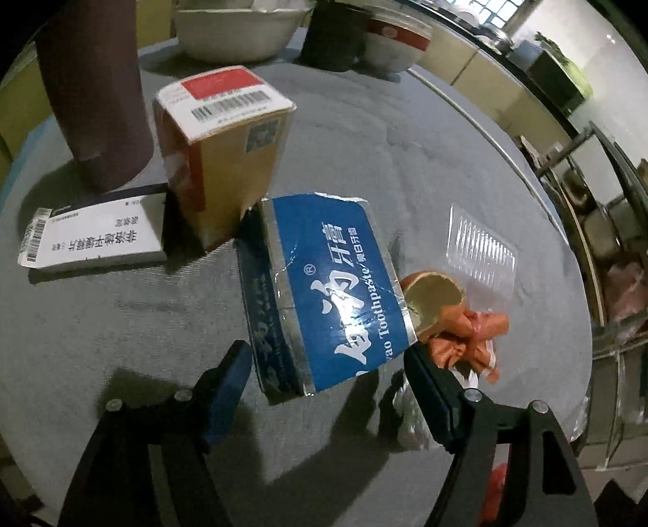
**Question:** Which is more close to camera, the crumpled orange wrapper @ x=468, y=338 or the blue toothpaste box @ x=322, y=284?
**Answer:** Going with the blue toothpaste box.

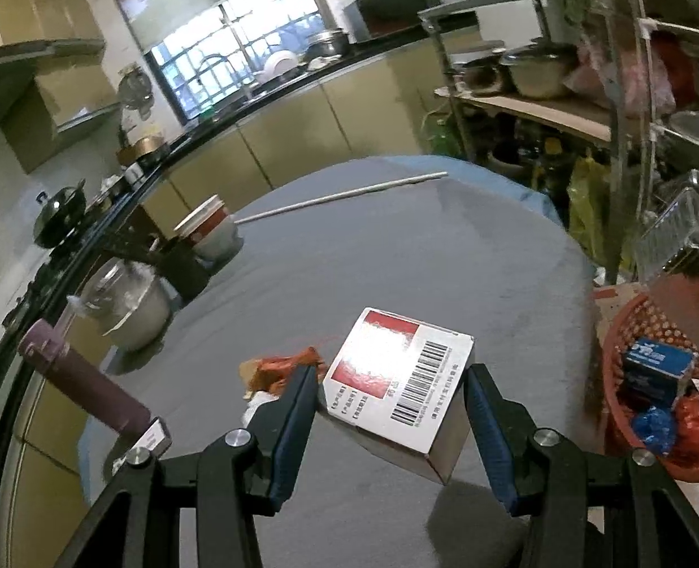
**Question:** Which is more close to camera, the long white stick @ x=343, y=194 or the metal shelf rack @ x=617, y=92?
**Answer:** Going with the metal shelf rack.

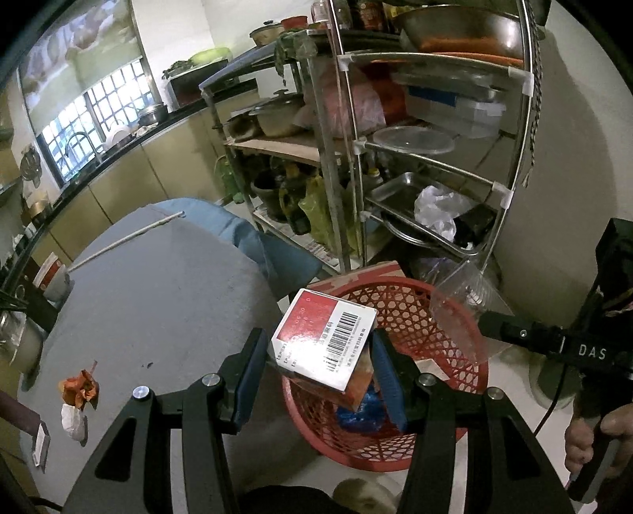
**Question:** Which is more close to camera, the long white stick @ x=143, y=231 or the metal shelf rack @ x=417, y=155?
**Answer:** Going with the metal shelf rack.

